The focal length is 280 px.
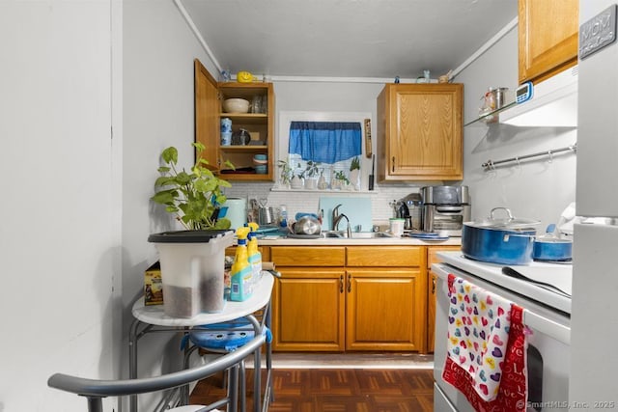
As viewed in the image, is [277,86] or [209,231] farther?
[277,86]

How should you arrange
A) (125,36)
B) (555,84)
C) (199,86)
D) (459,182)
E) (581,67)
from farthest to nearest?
(459,182) → (199,86) → (125,36) → (555,84) → (581,67)

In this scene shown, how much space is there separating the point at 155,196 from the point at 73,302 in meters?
0.53

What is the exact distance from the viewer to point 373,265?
84.7 inches

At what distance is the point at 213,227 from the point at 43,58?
2.87ft

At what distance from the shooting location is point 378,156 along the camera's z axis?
2.78 meters

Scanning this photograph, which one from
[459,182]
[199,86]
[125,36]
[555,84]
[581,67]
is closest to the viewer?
[581,67]

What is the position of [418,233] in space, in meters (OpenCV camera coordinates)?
(0.93, 0.24, 2.36)

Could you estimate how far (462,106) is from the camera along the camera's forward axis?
2488 millimetres

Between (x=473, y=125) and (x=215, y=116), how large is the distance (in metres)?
2.18

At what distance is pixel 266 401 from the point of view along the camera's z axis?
60.6 inches

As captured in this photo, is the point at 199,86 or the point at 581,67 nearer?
the point at 581,67

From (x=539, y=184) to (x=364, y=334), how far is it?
5.07 feet

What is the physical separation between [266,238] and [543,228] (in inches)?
71.4

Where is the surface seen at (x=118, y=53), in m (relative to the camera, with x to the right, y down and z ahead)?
(-0.79, -0.63, 1.15)

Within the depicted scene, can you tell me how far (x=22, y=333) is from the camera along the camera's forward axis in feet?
2.50

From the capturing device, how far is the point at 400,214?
273 cm

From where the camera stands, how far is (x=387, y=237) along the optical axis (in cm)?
233

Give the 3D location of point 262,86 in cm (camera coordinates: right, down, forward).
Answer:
(-42, -107, 248)

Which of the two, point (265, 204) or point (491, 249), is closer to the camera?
point (491, 249)

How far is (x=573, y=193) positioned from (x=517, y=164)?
45 centimetres

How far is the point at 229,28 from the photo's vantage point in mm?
2027

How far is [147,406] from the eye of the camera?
1362 millimetres
